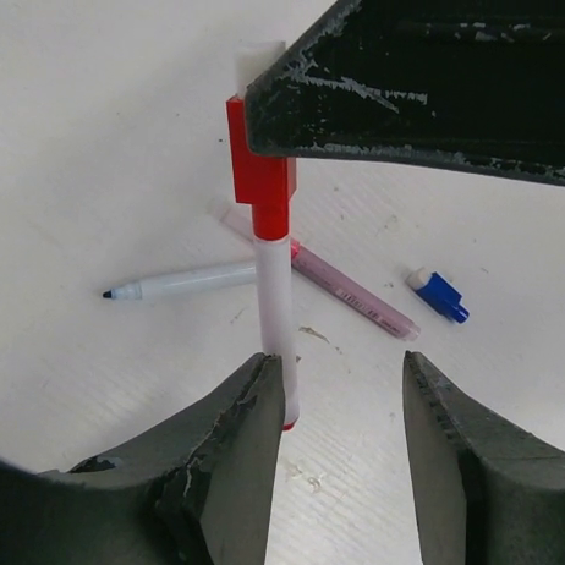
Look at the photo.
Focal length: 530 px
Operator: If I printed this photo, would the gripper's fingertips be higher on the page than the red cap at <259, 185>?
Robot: nope
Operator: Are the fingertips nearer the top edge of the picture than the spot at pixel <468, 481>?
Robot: yep
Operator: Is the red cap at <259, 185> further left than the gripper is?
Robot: yep
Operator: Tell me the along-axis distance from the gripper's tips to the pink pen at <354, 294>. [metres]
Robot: 0.102 metres
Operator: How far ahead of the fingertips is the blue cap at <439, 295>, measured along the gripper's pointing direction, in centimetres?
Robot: 11.4 centimetres
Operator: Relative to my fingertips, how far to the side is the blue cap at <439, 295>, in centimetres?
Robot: 5.4 centimetres to the right
